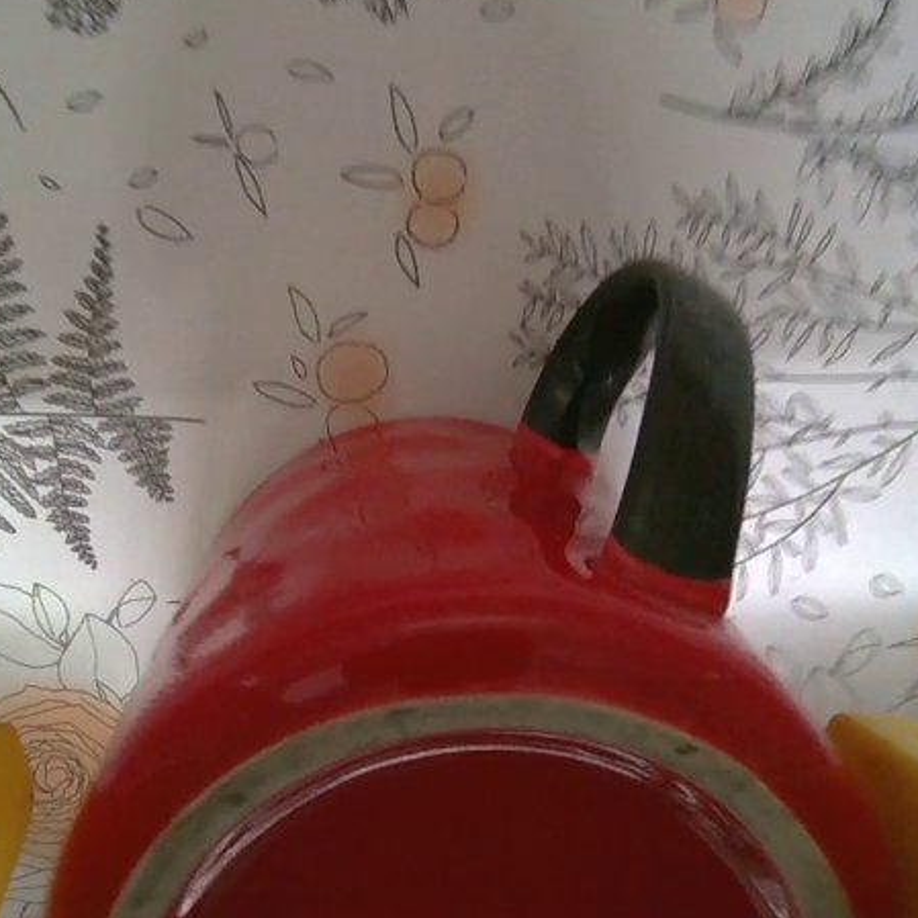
In the end effector's frame, what displacement reaches the dark handle at <667, 442>? Report lengths in cm.
Approximately 2.3 centimeters to the right, 4.0 centimeters up and 0.1 centimeters forward.
